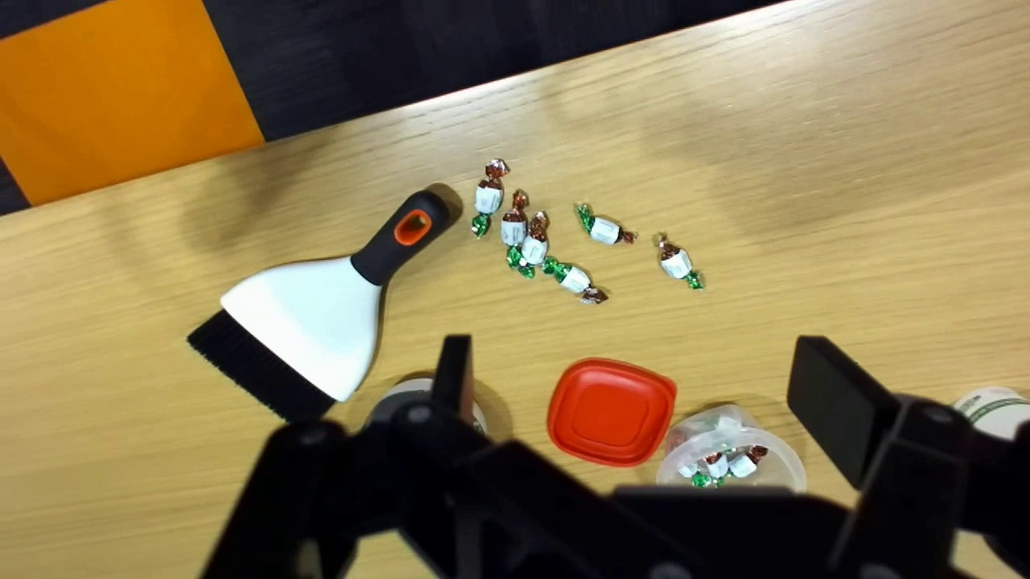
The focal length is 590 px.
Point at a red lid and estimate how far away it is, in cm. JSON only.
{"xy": [609, 415], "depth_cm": 57.4}
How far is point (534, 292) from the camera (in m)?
0.525
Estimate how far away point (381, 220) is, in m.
0.507
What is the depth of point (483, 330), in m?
0.545
